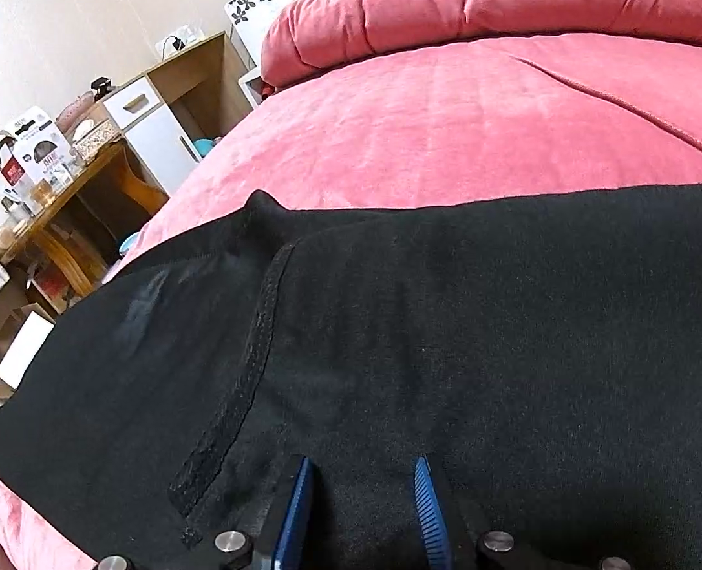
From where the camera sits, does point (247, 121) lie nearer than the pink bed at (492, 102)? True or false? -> False
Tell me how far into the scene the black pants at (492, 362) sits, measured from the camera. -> Approx. 11.6 cm
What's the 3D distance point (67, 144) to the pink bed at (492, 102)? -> Approx. 151.8 cm
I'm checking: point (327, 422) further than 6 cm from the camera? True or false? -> True
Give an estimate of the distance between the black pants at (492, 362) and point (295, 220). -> Approx. 14.2 cm
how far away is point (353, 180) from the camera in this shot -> Approx. 29.1 cm
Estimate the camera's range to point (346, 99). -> Approx. 47.1 cm
